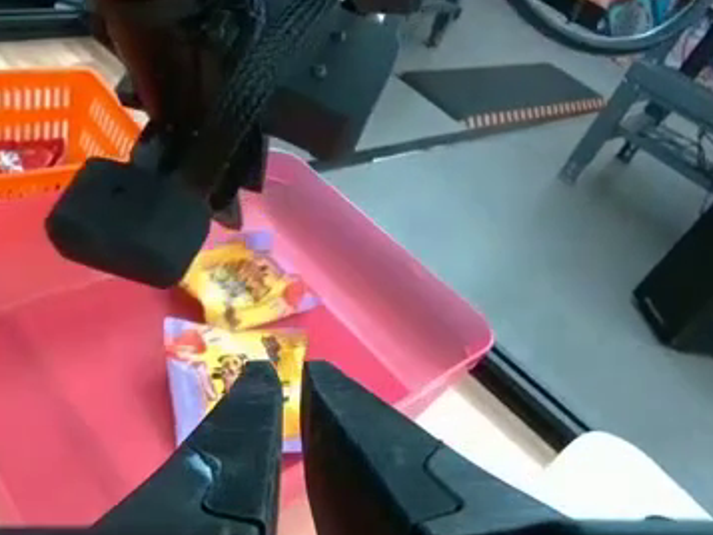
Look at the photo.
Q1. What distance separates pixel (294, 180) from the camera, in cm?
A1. 43.1

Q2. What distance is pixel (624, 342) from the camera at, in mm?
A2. 2207

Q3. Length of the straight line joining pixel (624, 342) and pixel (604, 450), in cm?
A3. 203.4

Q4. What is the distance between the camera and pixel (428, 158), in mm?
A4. 2698

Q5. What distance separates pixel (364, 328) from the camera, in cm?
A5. 42.0

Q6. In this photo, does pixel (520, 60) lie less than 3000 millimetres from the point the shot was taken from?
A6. no

